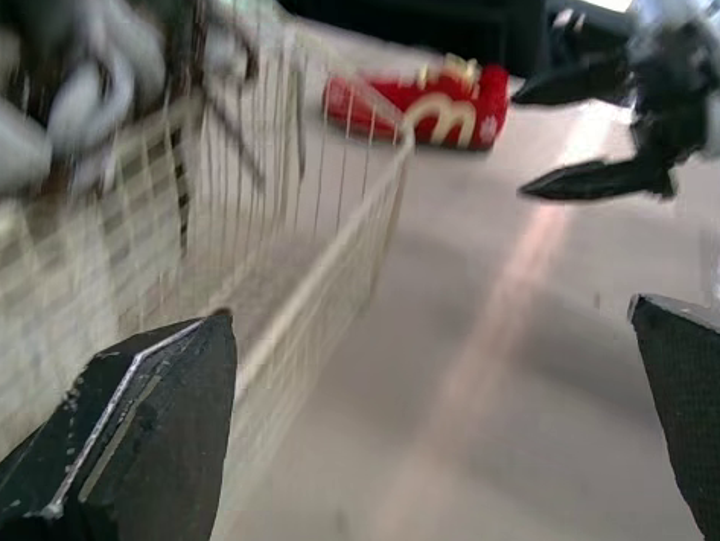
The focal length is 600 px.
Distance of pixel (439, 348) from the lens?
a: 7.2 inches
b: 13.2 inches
b: 13.2 inches
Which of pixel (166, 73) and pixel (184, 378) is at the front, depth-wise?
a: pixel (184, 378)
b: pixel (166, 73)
a: pixel (184, 378)
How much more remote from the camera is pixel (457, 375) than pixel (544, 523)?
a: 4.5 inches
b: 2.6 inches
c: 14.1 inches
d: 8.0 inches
b: 2.6 inches
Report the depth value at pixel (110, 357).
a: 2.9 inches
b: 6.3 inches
a: 2.9 inches
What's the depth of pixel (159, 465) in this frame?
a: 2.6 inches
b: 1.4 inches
a: 2.6 inches
